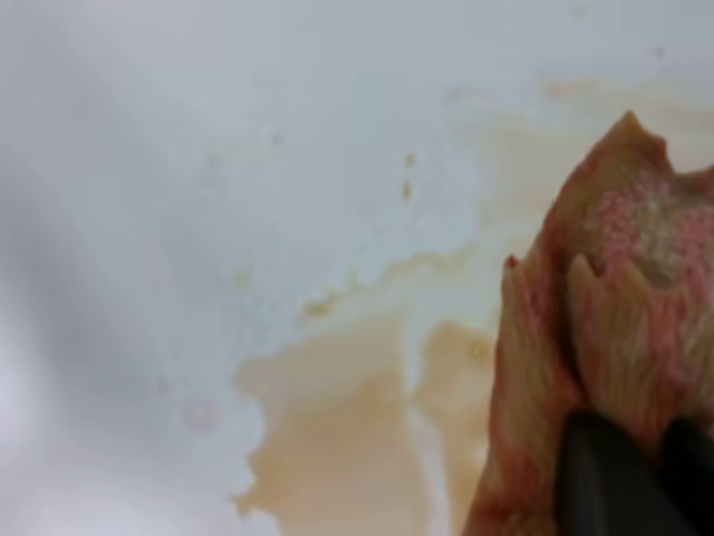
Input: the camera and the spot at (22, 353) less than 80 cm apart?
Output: yep
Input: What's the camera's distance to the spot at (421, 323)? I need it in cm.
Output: 27.2 cm
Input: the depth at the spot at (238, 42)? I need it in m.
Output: 0.303 m
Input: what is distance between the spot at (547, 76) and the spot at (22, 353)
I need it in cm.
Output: 25.5 cm
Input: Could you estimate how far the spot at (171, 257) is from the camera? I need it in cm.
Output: 29.7 cm
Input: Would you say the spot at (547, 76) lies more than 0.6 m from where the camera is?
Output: nope
